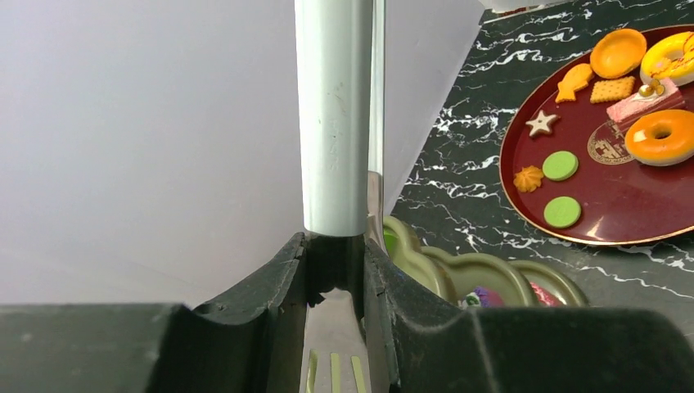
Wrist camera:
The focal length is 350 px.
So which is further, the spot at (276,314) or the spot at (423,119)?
Looks like the spot at (423,119).
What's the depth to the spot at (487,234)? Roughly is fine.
Roughly 22 inches from the viewpoint.
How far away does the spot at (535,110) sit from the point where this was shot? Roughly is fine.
The spot at (535,110) sits about 22 inches away.
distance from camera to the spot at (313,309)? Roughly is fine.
Estimated at 5 inches.
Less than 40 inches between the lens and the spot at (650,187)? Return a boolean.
True
